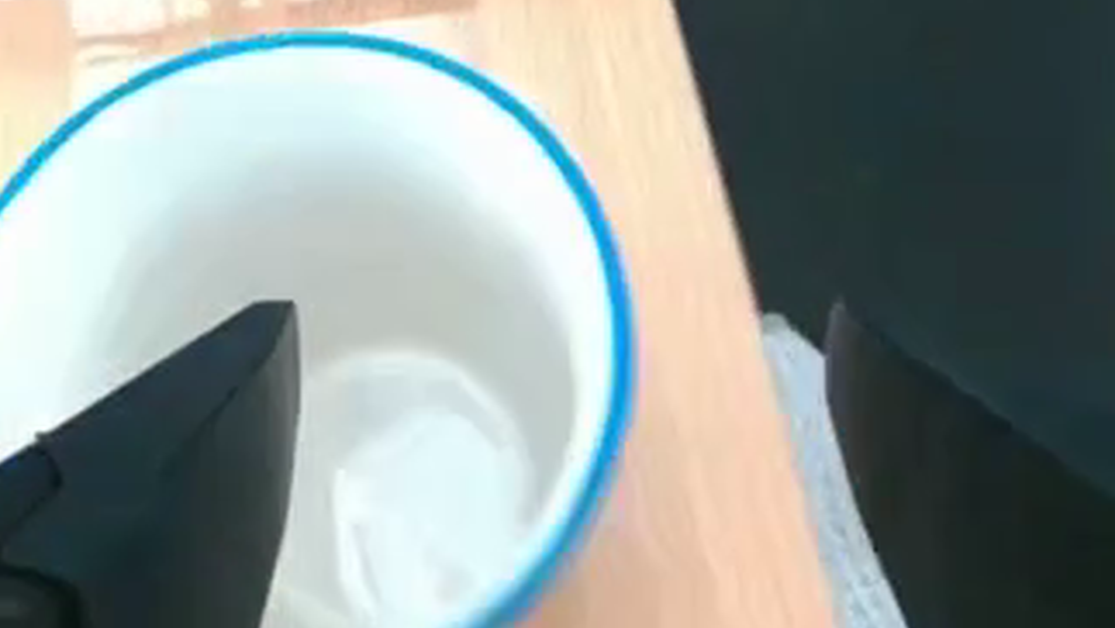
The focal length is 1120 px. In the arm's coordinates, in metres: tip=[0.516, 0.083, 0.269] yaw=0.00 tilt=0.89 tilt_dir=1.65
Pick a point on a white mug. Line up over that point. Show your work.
White mug: pixel (308, 167)
Spot straight below the gripper: (586, 590)
Error right in the picture ≈ -0.041 m
Error up in the picture ≈ 0.053 m
Picture right, in the arm's axes = (cos(yaw), sin(yaw)) = (cos(0.00), sin(0.00)) = (1.000, 0.000)
Picture up, in the arm's axes = (-sin(yaw), cos(yaw)) = (0.000, 1.000)
Move = error right × picture right + error up × picture up = -0.041 × (1.000, 0.000) + 0.053 × (0.000, 1.000) = (-0.041, 0.053) m
New position = tip + move = (0.516, 0.083) + (-0.041, 0.053) = (0.475, 0.136) m
Distance to move = √((-0.041)² + 0.053²) = 0.067 m
Lined up before moving (within 0.02 m)? 0.067 ≥ 0.02, so no
